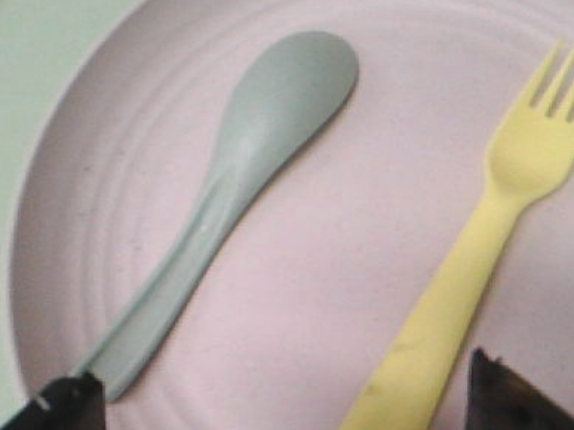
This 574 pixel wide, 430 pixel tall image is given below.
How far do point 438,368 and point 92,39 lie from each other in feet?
0.59

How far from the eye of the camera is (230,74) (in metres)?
0.27

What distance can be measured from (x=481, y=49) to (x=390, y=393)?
123mm

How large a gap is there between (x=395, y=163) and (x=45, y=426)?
0.17 metres

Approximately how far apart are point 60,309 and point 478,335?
12.8 cm

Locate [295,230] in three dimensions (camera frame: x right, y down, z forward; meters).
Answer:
(0.003, 0.005, 0.241)

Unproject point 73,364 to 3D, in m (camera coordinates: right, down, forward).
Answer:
(-0.065, 0.045, 0.221)

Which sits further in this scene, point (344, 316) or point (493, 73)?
point (493, 73)

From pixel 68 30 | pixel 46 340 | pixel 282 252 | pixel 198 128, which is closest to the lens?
pixel 46 340

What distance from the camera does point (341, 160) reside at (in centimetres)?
24.8

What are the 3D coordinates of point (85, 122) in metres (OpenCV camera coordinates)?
(-0.068, -0.031, 0.245)

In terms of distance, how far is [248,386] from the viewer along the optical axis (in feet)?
0.74

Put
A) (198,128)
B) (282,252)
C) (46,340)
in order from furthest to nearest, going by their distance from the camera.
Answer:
(198,128) → (282,252) → (46,340)

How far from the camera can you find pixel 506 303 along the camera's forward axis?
0.22 meters

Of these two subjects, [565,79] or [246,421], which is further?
[565,79]

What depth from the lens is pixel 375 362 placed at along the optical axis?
0.22m

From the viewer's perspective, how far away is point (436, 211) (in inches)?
9.31

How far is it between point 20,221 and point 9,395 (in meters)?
0.06

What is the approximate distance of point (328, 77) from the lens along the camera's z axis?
251 millimetres

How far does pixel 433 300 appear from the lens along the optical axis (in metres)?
0.22

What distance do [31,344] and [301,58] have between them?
12.7cm

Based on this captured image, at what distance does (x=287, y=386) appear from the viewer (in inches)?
8.78

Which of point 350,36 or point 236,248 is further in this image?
point 350,36
